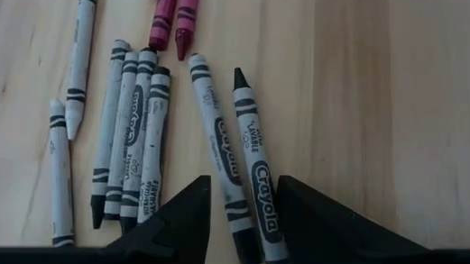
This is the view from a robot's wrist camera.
- If someone accidentally deleted half the image and the magenta crayon at pixel (161, 31) survived, which half went, right or left?
- right
- If a pan meant to centre the magenta crayon at pixel (161, 31) went the wrong way, which edge of the view would the magenta crayon at pixel (161, 31) drift toward, right or left?
- left
